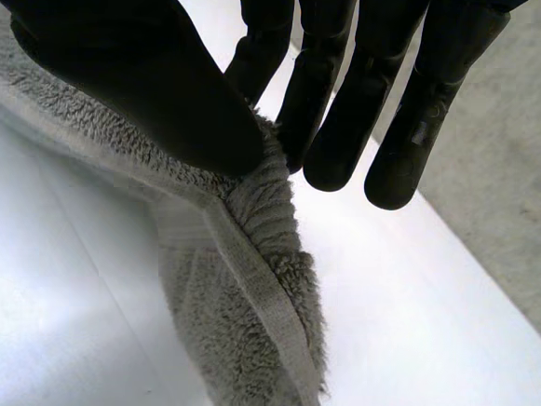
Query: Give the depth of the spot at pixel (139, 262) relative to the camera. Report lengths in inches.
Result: About 11.2 inches
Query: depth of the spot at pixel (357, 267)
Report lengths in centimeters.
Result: About 42.8 centimeters
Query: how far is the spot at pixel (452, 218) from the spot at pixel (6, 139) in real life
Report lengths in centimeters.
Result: About 62.6 centimeters
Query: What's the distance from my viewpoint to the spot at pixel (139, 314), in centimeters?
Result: About 26.0 centimeters
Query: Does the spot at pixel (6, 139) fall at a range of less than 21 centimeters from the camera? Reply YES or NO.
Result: NO
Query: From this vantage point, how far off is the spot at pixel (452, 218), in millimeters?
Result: About 626 millimeters
